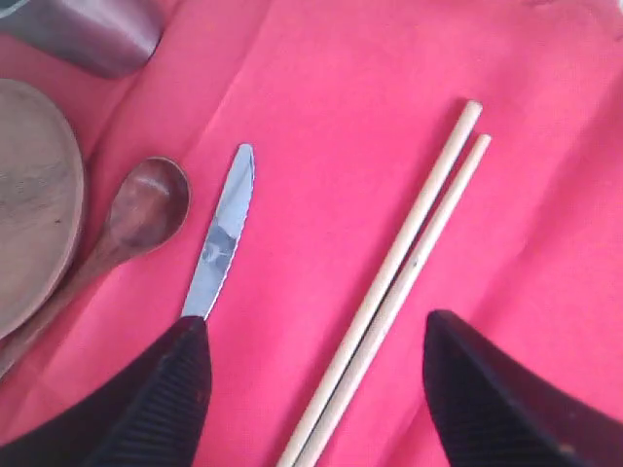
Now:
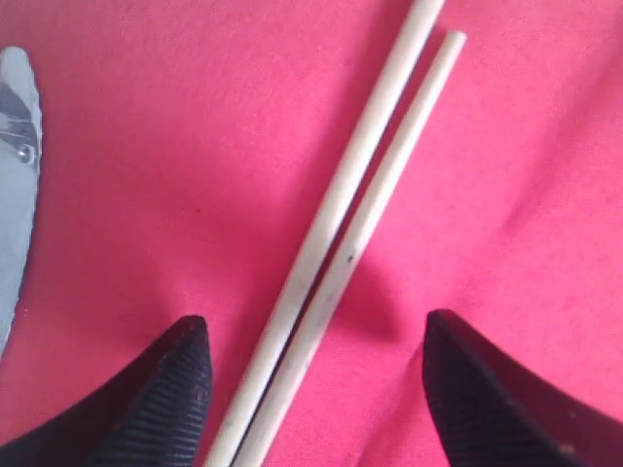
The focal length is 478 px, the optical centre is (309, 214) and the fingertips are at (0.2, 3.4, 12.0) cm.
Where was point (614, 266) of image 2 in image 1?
[602, 284]
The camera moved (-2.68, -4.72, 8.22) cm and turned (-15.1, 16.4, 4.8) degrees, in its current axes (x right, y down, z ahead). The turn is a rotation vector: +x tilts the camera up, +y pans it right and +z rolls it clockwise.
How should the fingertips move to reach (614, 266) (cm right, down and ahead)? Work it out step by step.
Match in image 1: (602, 284)
Lens distortion: small
With the camera's turn undone = (602, 284) rotated by (15.1, -16.4, -4.8) degrees = (437, 139)
Disparity in x = 437 - 614 = -177 px
Pixels from centre = 437 - 309 = 128 px
Depth = (focal length * move right - pixels from centre * move ahead) / disparity = (478 * (-2.68) - 128 * 8.22) / (-177) = (-1281.04 - 1052.16) / (-177) = -2333.2 / (-177) = 13.2 cm
Right of the camera = (x - centre x) * depth / focal length = (614 - 309) * 13.2 / 478 = 8.4 cm
Down from the camera = (y - centre y) * depth / focal length = (266 - 214) * 13.2 / 478 = 1.4 cm
From the fingertips = (right, down, depth) - fingertips = (8.4, 1.4, 13.2) - (0.2, 3.4, 12.0) = (8.2, -2.0, 1.2) cm
Would the fingertips close on that exact spot? no
